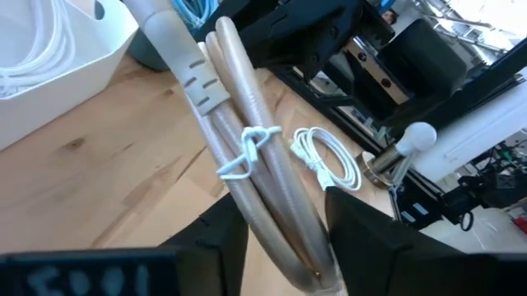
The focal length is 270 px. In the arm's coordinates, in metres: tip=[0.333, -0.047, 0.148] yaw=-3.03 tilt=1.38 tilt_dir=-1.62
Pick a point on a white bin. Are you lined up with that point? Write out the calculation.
White bin: pixel (37, 105)
Going straight down, the gripper lands: below the image
Gap right in the image ≈ -0.133 m
Gap up in the image ≈ 0.091 m
Image right, in the arm's axes = (cos(yaw), sin(yaw)) = (cos(-3.03), sin(-3.03)) = (-0.994, -0.111)
Image up, in the arm's axes = (-sin(yaw), cos(yaw)) = (0.111, -0.994)
Move = gap right × image right + gap up × image up = -0.133 × (-0.994, -0.111) + 0.091 × (0.111, -0.994) = (0.142, -0.076) m
Target = tip + move = (0.333, -0.047) + (0.142, -0.076) = (0.475, -0.123) m
Length of the move = √(0.142² + (-0.076)²) = 0.161 m
Lined up (within 0.02 m)? 0.161 ≥ 0.02, so no
